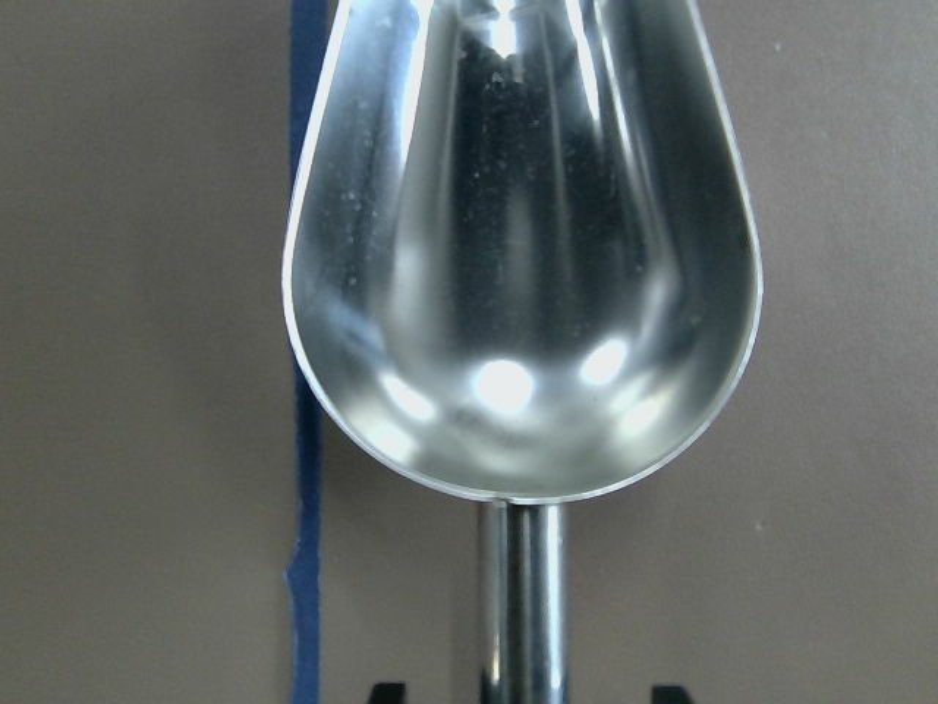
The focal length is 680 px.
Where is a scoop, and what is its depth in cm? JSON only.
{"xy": [522, 275], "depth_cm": 16.1}
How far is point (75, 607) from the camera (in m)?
0.184
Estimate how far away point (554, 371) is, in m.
0.153
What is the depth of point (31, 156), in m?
0.184
